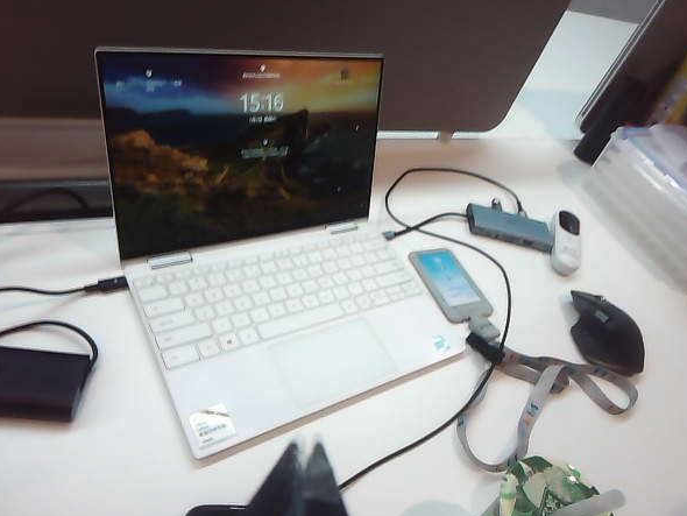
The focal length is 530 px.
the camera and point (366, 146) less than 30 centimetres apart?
no
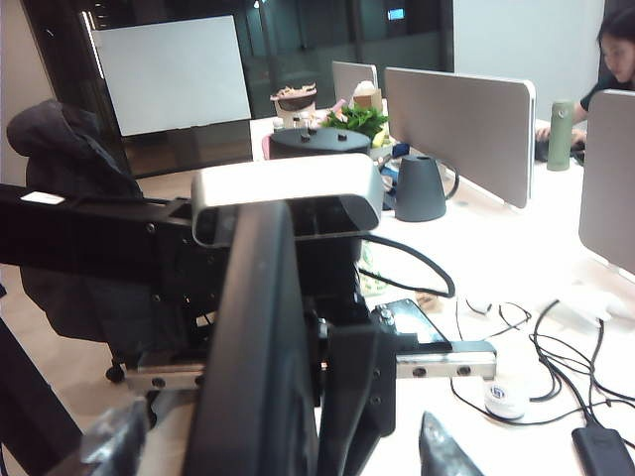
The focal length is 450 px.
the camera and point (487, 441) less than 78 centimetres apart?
yes
